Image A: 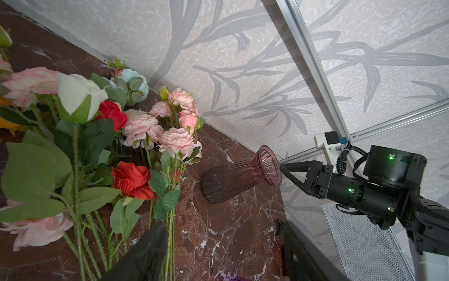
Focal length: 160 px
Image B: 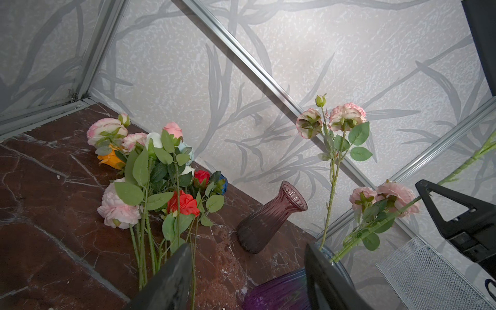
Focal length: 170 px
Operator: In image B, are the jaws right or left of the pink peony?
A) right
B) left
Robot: A
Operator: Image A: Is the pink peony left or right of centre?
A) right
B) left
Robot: B
